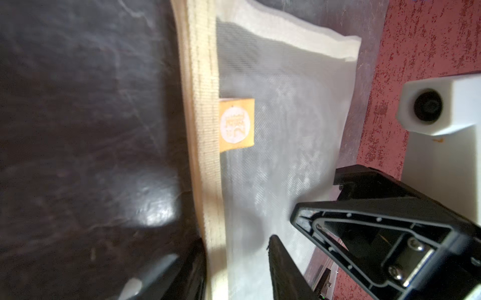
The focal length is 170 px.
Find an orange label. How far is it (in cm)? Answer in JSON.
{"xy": [236, 125], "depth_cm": 8.4}
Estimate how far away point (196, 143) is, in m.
0.073
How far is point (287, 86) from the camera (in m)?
0.106
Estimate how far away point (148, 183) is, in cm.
6.7
